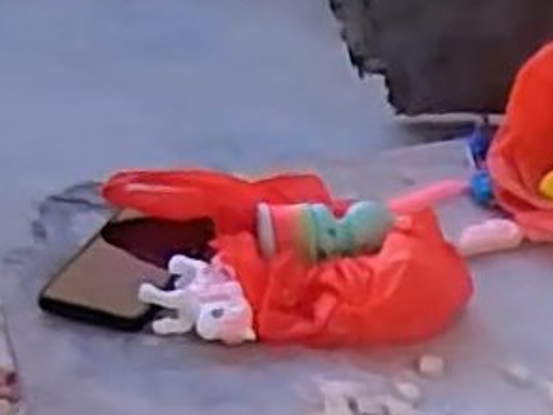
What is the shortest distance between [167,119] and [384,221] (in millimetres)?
1566

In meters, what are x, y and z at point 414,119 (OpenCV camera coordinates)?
(0.266, -0.169, 2.389)

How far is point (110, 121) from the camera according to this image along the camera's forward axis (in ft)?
7.946

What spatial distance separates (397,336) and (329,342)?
4.8cm

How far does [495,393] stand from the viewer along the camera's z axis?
0.847 m

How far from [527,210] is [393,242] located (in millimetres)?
188

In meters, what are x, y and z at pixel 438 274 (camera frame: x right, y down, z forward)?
(0.117, 0.048, 0.892)

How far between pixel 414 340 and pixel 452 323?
0.039 m

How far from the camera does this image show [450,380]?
0.859 m

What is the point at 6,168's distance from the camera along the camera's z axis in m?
2.293

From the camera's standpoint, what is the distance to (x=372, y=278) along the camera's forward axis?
89.1cm

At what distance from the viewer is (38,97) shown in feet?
7.939

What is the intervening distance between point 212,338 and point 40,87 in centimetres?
165.4

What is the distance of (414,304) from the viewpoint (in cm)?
86.9

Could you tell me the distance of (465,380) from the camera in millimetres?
861

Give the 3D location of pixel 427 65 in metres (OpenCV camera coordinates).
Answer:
(0.272, -0.256, 2.237)

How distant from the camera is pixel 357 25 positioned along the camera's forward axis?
2.006m

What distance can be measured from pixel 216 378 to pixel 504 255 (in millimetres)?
306
